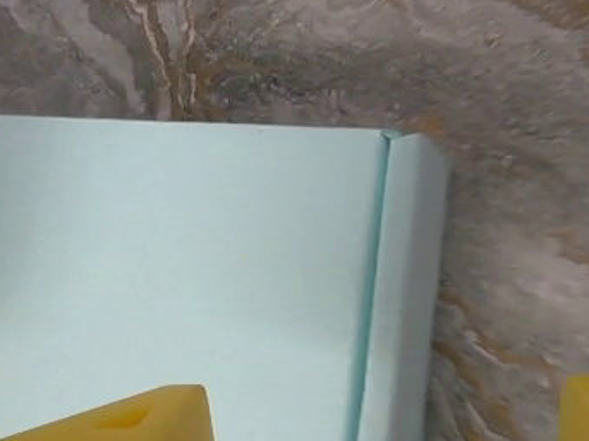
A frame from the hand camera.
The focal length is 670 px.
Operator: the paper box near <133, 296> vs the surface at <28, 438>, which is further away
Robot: the paper box near <133, 296>
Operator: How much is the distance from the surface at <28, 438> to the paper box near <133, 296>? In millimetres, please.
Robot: 84 mm
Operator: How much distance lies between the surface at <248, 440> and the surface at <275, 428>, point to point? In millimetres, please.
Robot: 7 mm
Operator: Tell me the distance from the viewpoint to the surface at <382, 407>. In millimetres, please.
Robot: 139 mm
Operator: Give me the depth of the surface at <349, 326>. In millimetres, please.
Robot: 141 mm
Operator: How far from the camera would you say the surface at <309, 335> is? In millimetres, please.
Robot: 145 mm
